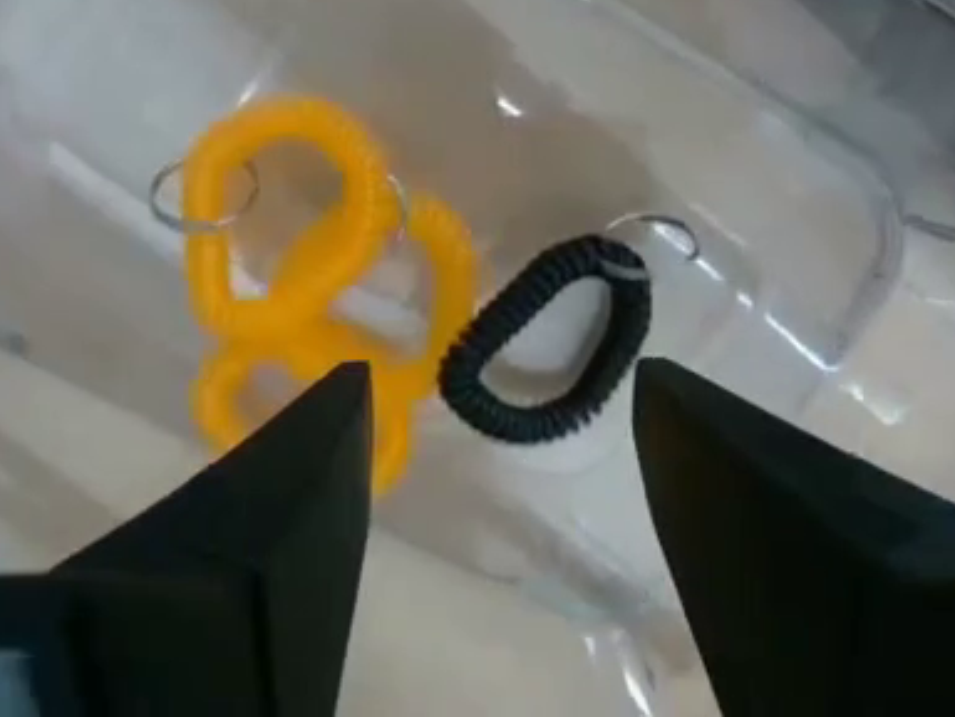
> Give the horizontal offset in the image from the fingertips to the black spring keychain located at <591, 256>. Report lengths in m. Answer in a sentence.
The sideways correction needed to align the end effector with the black spring keychain located at <591, 256> is 0.027 m right.
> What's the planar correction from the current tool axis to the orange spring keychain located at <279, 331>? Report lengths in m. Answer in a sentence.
The sideways and vertical offset from the gripper's axis to the orange spring keychain located at <279, 331> is 0.052 m left and 0.032 m down.
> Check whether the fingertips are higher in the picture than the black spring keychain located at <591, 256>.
No.
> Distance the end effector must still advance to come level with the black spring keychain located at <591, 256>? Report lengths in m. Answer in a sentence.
Looking down the gripper's axis, the fingertips are behind the black spring keychain located at <591, 256> by 0.098 m.
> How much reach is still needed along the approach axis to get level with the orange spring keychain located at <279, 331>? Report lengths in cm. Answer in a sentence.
Ignoring sideways offset, the orange spring keychain located at <279, 331> is ahead of the fingertips along the approach axis by 9.1 cm.
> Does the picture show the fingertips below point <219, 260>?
Yes.
